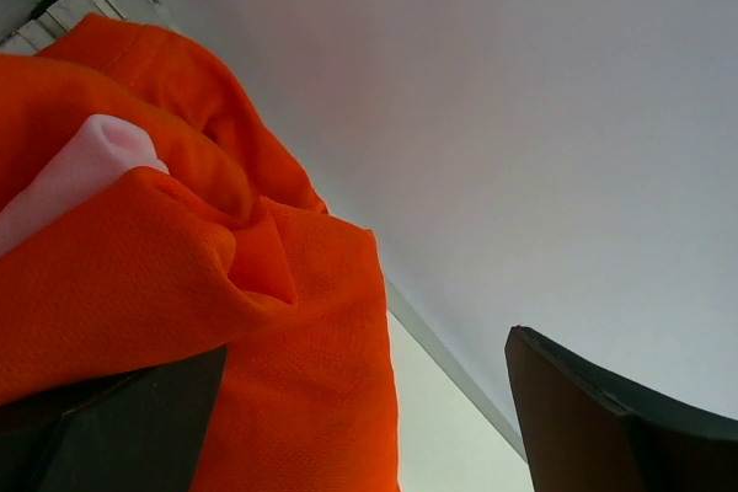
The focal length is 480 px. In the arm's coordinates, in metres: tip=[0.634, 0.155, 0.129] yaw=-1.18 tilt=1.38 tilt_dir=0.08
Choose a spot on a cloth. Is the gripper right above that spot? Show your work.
Cloth: at (129, 285)
Spot straight below the gripper: (312, 342)
Error right in the picture ≈ -0.068 m
Error up in the picture ≈ 0.000 m
Picture right, in the arm's axes = (cos(yaw), sin(yaw)) = (cos(-1.18), sin(-1.18)) = (0.381, -0.925)
Picture up, in the arm's axes = (-sin(yaw), cos(yaw)) = (0.925, 0.381)
Move = error right × picture right + error up × picture up = -0.068 × (0.381, -0.925) + 0.000 × (0.925, 0.381) = (-0.026, 0.063) m
New position = tip + move = (0.634, 0.155) + (-0.026, 0.063) = (0.608, 0.218) m
Length of the move = √((-0.026)² + 0.063²) = 0.068 m
Lined up (within 0.02 m)? 0.068 ≥ 0.02, so no
